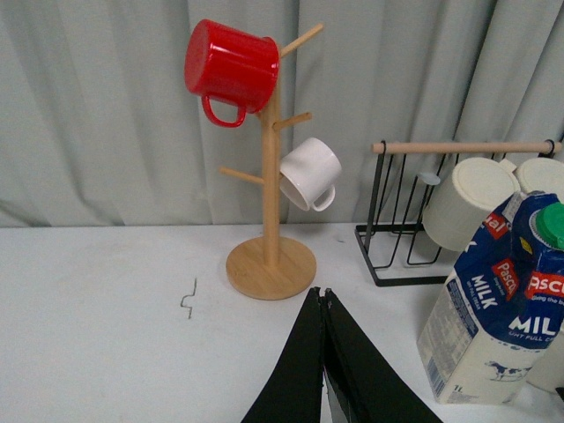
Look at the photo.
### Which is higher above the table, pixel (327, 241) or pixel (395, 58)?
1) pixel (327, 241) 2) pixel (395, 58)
2

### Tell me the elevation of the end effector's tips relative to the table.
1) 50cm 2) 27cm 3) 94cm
2

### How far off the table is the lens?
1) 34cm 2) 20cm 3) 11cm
1

